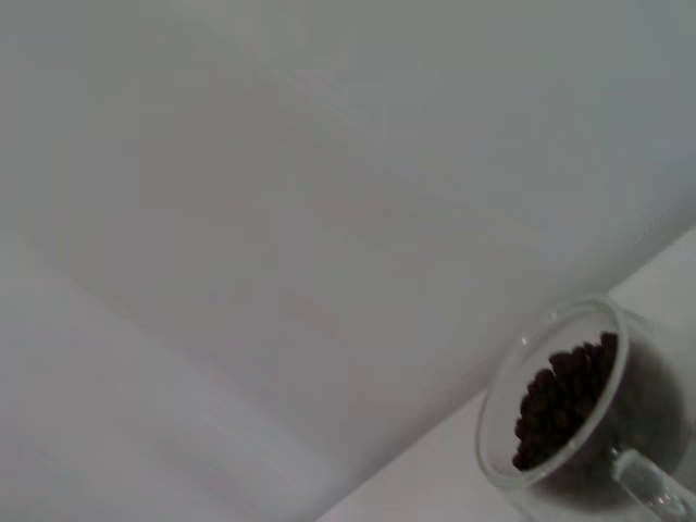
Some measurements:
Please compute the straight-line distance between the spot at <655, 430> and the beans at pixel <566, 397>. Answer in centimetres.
4.2 cm

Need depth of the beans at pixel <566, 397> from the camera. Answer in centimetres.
27.0 cm

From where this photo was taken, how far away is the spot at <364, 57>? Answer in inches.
14.7 in

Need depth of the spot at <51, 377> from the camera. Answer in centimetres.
59.2 cm

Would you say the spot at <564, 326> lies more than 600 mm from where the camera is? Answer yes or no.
No

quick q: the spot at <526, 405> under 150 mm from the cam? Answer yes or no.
No

